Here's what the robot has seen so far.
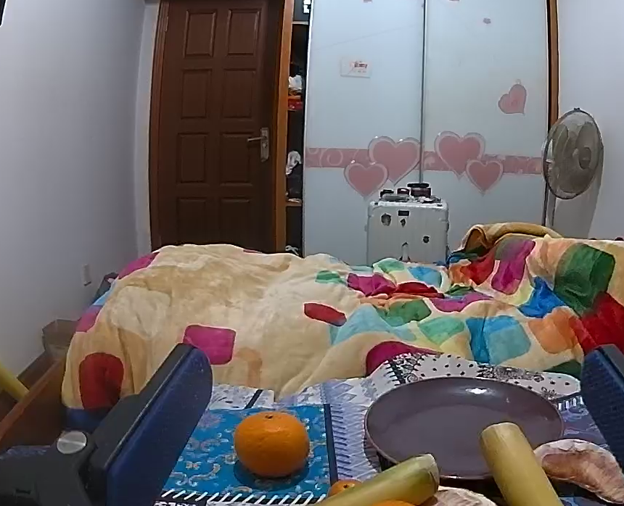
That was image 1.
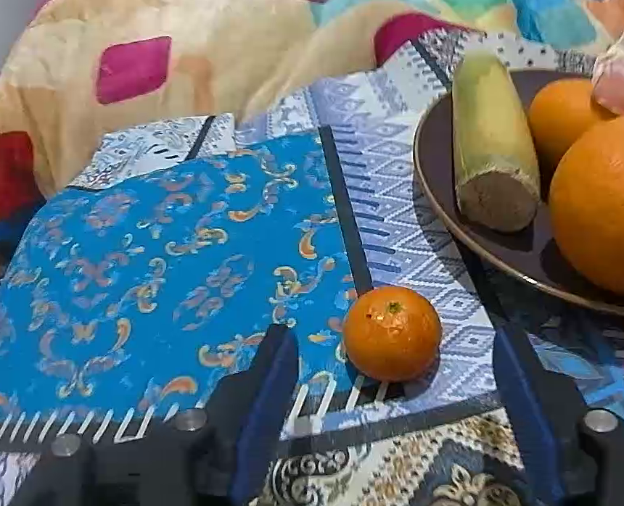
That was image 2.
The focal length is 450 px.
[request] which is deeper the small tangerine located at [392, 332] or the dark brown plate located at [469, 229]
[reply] It would be the dark brown plate.
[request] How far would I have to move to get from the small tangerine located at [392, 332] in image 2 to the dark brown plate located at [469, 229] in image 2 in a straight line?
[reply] 5.8 centimeters or so.
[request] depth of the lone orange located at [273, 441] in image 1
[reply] The depth is 35.3 centimeters.
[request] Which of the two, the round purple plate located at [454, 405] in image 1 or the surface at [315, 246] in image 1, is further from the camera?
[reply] The surface at [315, 246] in image 1 is the more distant one.
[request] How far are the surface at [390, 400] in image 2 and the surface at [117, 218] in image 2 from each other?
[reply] Straight line: 17.1 centimeters.
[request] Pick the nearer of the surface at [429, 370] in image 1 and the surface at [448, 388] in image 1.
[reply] the surface at [448, 388] in image 1
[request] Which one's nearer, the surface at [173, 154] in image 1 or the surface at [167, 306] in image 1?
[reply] The surface at [167, 306] in image 1 sits closer.
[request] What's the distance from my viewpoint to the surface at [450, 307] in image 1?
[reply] It's roughly 87.7 centimeters from the lens.
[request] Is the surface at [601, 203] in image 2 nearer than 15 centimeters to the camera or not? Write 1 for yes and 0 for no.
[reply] 1
